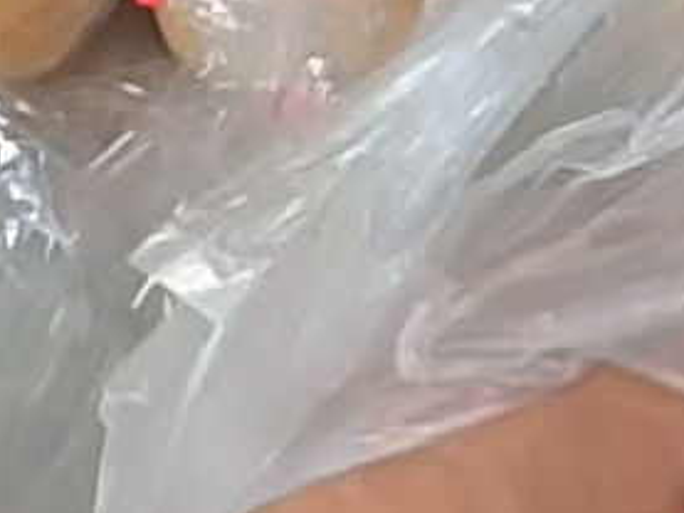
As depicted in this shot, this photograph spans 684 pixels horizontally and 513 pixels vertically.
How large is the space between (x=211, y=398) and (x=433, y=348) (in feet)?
0.137

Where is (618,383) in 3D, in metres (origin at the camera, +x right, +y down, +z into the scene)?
(0.049, 0.023, 0.284)

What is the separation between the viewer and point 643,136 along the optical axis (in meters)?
0.307

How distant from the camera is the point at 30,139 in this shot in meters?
0.477

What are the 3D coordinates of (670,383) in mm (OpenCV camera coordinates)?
(58, 22, 284)

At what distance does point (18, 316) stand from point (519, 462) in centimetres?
24.5

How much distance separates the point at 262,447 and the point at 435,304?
0.137 ft

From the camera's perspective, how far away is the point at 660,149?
1.010 feet

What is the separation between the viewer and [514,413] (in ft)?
0.943

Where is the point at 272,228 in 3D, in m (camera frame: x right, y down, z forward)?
(-0.012, -0.005, 0.279)

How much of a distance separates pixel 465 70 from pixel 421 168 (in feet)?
0.063

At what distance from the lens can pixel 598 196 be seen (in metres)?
0.308

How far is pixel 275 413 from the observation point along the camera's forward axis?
0.948 feet

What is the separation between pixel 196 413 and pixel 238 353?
1.4 cm

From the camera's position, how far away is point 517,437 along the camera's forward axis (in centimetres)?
28.7

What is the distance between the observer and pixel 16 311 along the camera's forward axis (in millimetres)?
490

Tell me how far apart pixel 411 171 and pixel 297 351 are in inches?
1.53

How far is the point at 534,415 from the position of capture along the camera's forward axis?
0.941ft
